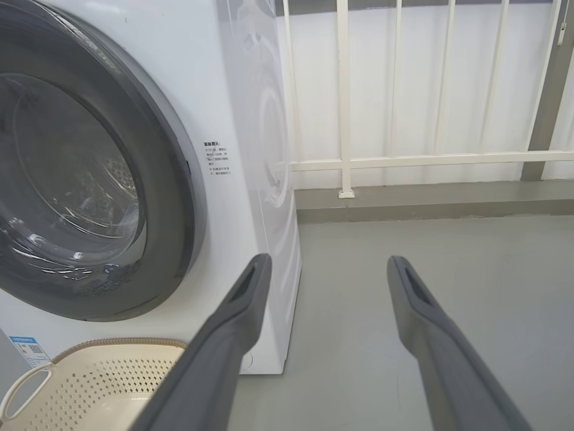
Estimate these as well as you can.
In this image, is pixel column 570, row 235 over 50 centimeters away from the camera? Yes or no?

Yes.

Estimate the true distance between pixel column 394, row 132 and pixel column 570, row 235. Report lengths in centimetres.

77.5 centimeters.

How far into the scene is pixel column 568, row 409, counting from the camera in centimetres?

44.6 centimeters.

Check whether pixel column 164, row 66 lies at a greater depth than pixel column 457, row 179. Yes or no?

No.

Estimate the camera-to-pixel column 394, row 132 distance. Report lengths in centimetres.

118.6 centimeters.

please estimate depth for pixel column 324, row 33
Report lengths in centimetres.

109.3 centimeters.

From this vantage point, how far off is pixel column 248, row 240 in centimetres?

47.4 centimeters.

